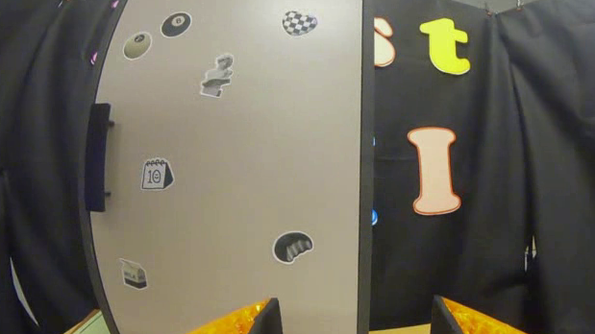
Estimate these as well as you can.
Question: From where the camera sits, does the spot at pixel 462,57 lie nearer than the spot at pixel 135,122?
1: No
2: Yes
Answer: 1

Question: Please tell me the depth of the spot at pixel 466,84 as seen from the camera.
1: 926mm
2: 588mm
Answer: 1

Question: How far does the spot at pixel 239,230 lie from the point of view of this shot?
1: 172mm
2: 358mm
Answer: 2

